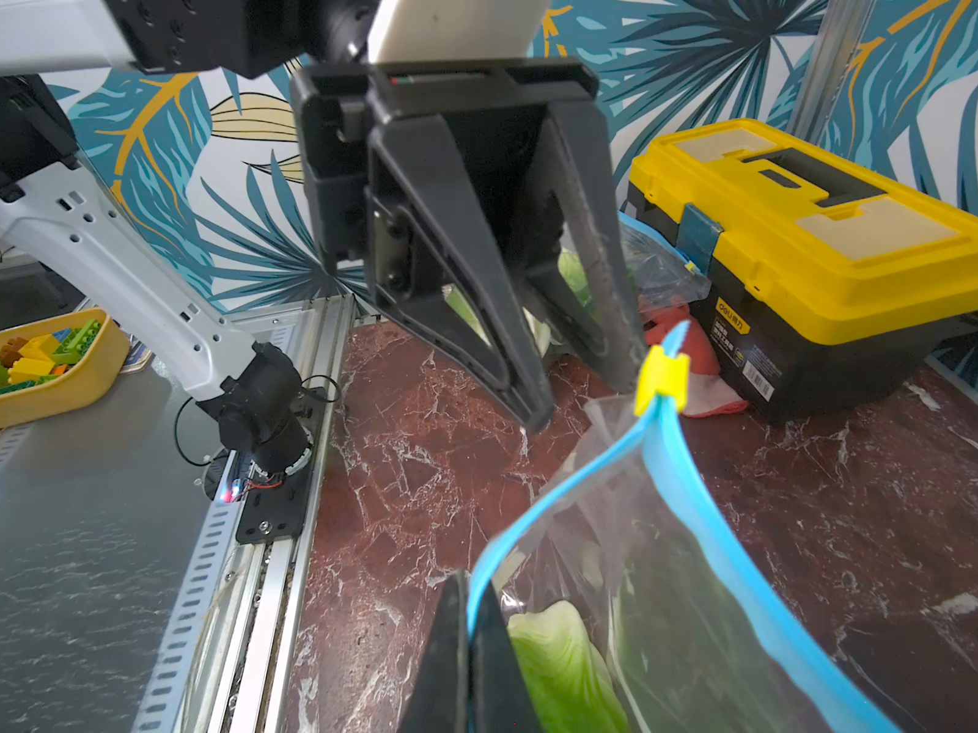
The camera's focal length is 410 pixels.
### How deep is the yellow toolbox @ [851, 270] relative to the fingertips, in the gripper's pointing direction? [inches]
Something like 10.3 in.

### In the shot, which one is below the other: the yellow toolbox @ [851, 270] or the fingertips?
In the shot, the fingertips are below the yellow toolbox @ [851, 270].

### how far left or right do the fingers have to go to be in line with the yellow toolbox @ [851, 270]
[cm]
Should be 30.4 cm right.

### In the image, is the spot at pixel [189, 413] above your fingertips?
Yes.

